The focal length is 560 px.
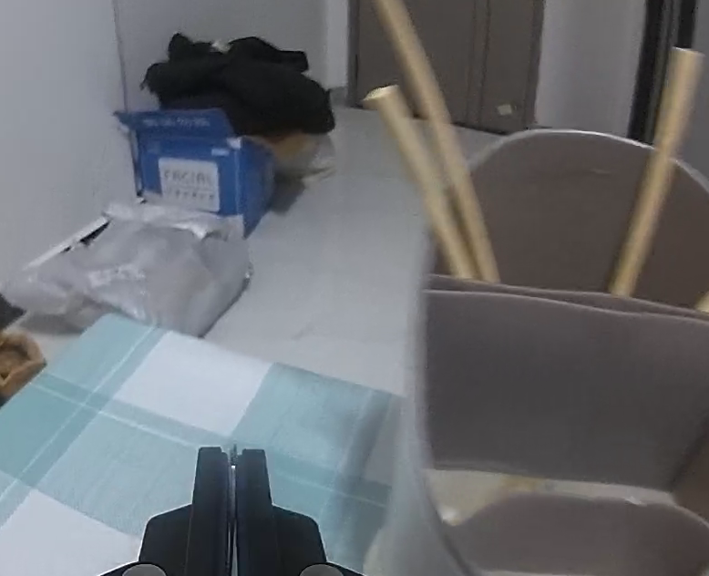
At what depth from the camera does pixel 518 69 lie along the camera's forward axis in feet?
7.279

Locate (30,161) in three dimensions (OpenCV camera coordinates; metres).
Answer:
(-0.631, -0.265, 0.969)

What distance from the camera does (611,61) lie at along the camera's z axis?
2033 mm

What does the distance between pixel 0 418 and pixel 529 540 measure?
0.279 meters

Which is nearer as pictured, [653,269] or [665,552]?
[665,552]

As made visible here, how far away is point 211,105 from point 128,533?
3.536 ft

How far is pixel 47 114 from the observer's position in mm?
986

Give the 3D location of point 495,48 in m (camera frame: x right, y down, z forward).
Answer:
(0.637, -1.006, 2.208)

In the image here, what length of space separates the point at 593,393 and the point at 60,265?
3.178 feet

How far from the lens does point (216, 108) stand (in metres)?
1.139

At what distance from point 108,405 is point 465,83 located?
235.0 cm

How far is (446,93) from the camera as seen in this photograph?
2.391m

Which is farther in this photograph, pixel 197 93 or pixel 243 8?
pixel 243 8

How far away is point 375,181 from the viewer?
1753 mm

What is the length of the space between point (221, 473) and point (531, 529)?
0.083 metres

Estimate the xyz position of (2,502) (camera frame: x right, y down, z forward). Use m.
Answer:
(-0.168, 0.106, 0.221)

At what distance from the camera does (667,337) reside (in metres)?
0.147

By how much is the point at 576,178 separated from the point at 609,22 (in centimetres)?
229.9

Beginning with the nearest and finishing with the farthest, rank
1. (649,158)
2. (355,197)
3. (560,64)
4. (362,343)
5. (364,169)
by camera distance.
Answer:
(649,158), (362,343), (355,197), (364,169), (560,64)

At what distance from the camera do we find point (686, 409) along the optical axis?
15.3cm

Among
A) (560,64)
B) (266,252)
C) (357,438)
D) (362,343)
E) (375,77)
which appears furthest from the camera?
(375,77)

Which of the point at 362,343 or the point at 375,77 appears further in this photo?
the point at 375,77

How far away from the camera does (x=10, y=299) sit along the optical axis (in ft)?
2.832
